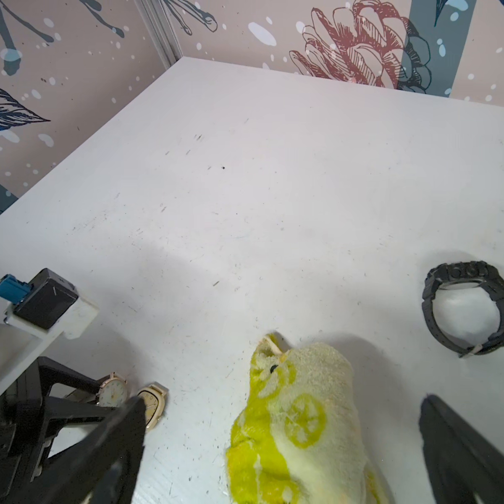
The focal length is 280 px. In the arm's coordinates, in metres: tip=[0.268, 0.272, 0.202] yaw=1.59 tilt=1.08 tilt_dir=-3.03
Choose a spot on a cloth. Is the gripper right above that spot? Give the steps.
Cloth: pixel (296, 419)
Spot straight below the gripper: (314, 434)
Error right in the image ≈ -0.012 m
Error up in the image ≈ 0.009 m
Image right, in the arm's axes = (cos(yaw), sin(yaw)) = (cos(1.59), sin(1.59)) = (-0.019, 1.000)
Image up, in the arm's axes = (-sin(yaw), cos(yaw)) = (-1.000, -0.019)
Move = error right × image right + error up × image up = -0.012 × (-0.019, 1.000) + 0.009 × (-1.000, -0.019) = (-0.009, -0.012) m
New position = tip + move = (0.268, 0.272) + (-0.009, -0.012) = (0.259, 0.260) m
Length of the move = √((-0.009)² + (-0.012)²) = 0.015 m
Lined up (within 0.02 m)? 0.015 < 0.02, so yes
